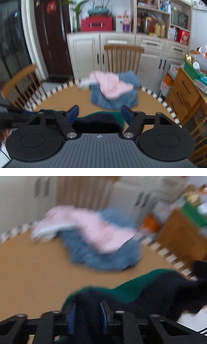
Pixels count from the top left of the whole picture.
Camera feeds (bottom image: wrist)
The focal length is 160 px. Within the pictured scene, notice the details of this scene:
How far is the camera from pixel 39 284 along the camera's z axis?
44.2 cm

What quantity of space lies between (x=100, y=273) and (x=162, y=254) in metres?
0.386

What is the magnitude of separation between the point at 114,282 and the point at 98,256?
0.104 meters

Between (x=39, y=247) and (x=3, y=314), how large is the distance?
0.925 feet

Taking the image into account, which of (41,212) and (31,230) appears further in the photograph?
(41,212)

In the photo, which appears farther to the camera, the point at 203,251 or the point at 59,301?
the point at 203,251

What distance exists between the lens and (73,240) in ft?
1.795

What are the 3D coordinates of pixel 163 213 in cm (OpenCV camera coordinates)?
(52.9, -40.5, 130.6)

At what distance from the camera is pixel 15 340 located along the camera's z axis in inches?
2.46

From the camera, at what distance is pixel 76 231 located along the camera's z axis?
1.920ft

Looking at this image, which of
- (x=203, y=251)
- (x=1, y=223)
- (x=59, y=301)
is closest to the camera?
(x=59, y=301)

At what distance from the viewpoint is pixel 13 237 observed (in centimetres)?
54.1

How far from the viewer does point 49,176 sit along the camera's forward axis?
99.7 centimetres

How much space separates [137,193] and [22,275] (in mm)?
1189

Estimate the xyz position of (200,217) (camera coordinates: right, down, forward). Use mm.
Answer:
(625, -275, 871)

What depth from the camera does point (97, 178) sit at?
1.022m

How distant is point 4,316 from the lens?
0.335m
